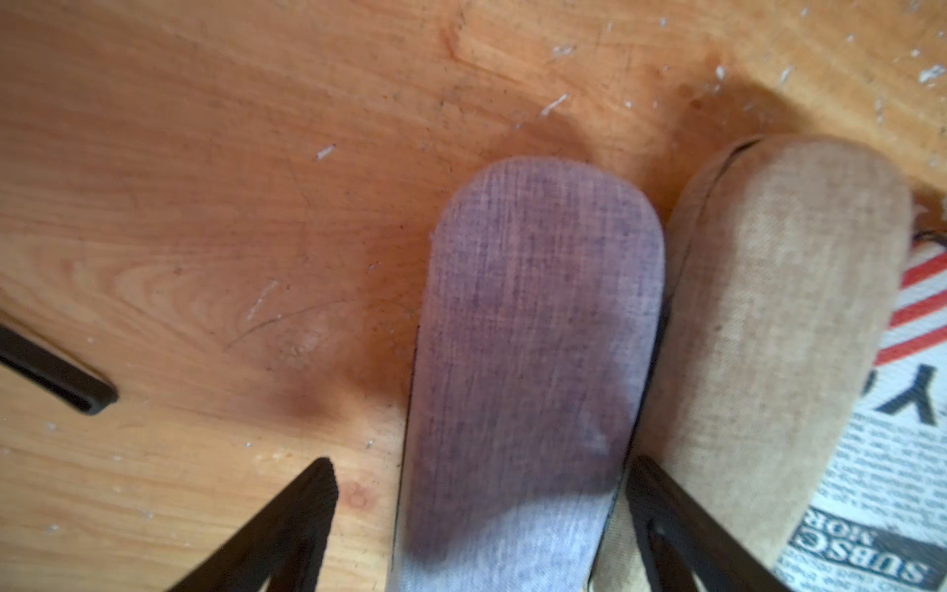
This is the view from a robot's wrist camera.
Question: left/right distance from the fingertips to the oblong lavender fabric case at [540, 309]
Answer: right by 0.015 m

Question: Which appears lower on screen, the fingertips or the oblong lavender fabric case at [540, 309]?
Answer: the fingertips

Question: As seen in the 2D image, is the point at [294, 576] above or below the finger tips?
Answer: below

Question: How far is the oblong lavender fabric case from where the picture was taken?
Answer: roughly 0.076 m

